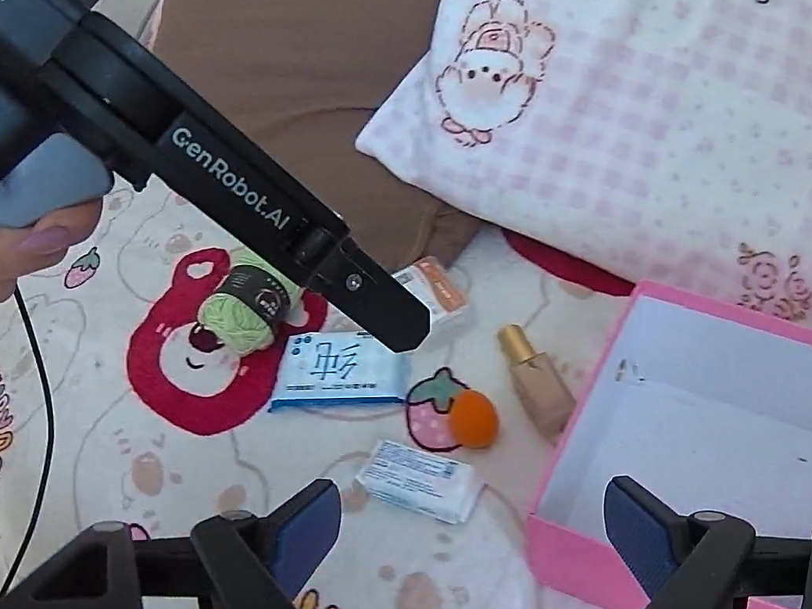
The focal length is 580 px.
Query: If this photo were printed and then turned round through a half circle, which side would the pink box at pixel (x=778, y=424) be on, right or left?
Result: Left
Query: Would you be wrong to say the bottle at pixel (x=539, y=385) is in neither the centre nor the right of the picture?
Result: Yes
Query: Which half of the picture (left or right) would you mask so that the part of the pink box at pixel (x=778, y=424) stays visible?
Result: Left
